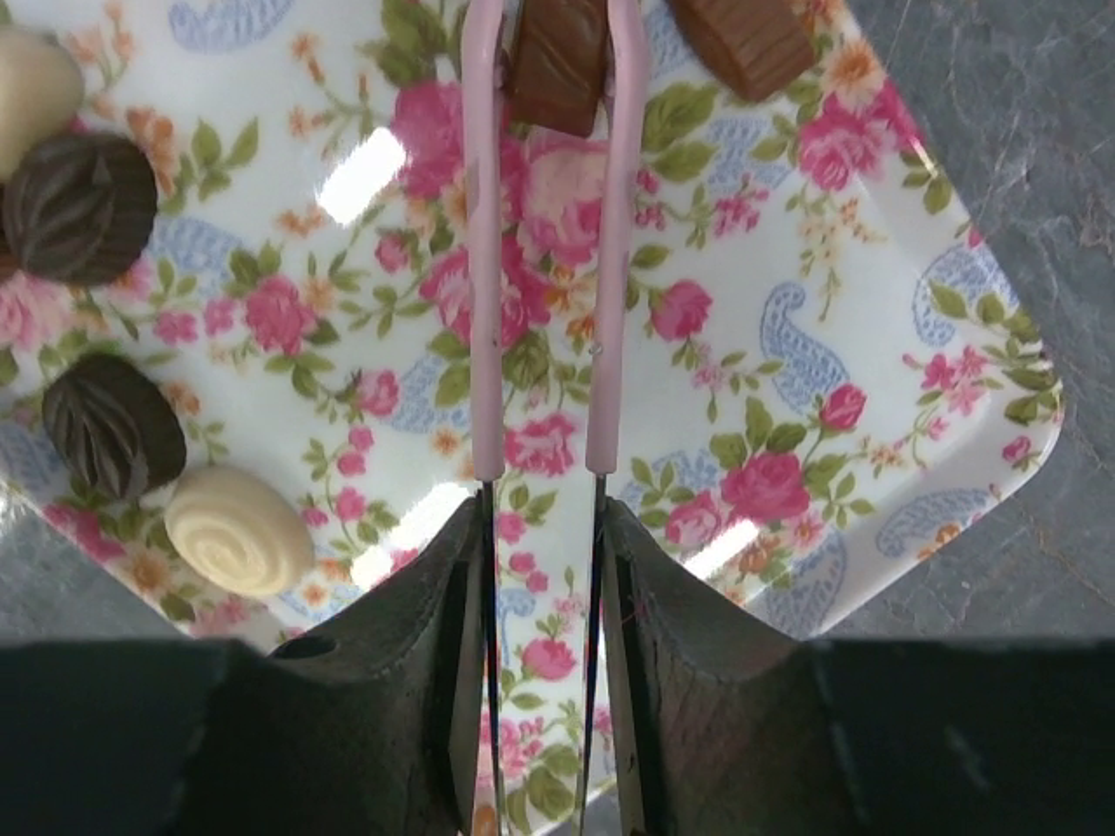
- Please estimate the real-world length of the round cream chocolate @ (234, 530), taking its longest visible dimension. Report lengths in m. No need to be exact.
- Estimated 0.04 meters.
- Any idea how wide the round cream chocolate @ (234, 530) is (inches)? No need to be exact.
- It's about 1 inch across.
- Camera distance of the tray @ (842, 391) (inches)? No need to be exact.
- The depth is 7 inches.
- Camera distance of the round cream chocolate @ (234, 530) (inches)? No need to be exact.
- The camera is 7 inches from the round cream chocolate @ (234, 530).
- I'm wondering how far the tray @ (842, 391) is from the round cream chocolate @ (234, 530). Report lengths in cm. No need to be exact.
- That's roughly 16 centimeters.
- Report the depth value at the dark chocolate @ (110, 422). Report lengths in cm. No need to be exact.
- 16 centimeters or so.
